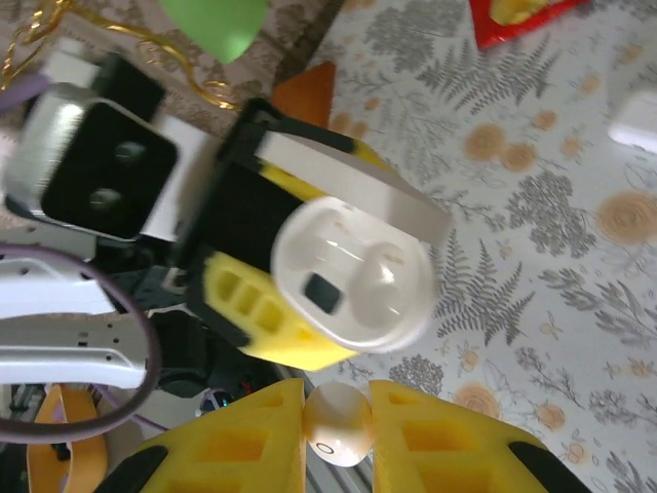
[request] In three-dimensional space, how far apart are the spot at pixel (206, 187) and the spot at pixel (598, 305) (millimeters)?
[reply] Approximately 295 mm.
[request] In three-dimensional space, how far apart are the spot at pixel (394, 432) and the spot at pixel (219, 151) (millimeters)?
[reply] Approximately 146 mm.
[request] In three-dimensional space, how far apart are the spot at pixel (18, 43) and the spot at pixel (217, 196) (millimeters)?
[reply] Approximately 520 mm.
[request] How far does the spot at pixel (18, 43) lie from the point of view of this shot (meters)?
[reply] Approximately 0.489 m.
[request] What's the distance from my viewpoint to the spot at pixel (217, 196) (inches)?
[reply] Approximately 6.5 in.
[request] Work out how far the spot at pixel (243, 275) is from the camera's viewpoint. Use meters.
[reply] 0.144 m or so.
